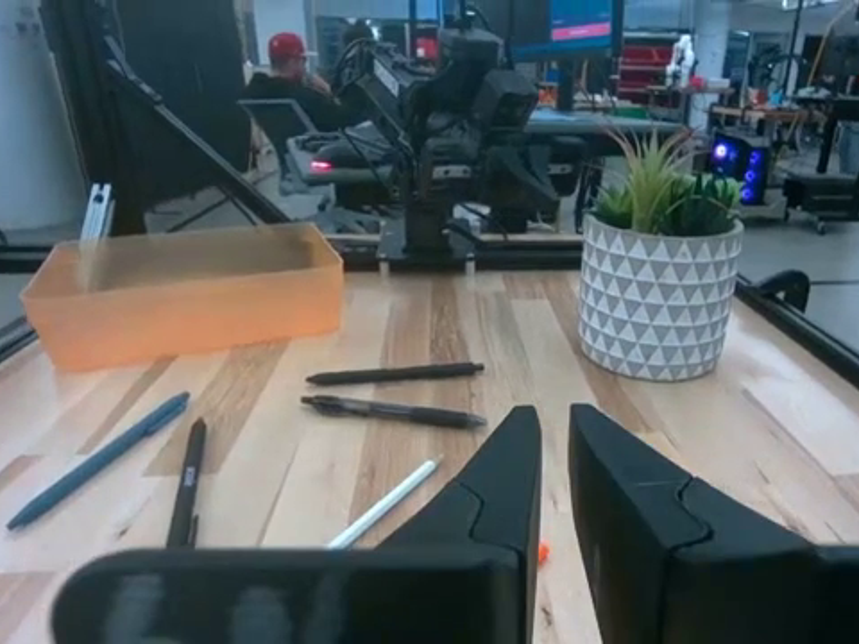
Prompt: tool tip to the black pen at column 183, row 521, distance please
Response: The straight-line distance between the gripper tips and the black pen at column 183, row 521 is 29.3 centimeters.

Prompt: Measured only along the gripper's pointing direction, how far away from the fingertips is the white pencil?
Response: Looking down the gripper's axis, the fingertips are behind the white pencil by 20.2 centimeters.

Prompt: How far apart sideways are the gripper tips and the white pencil, and in what direction?
Response: Centering the tool tip on the white pencil calls for a sideways translation of 6.4 centimeters left.

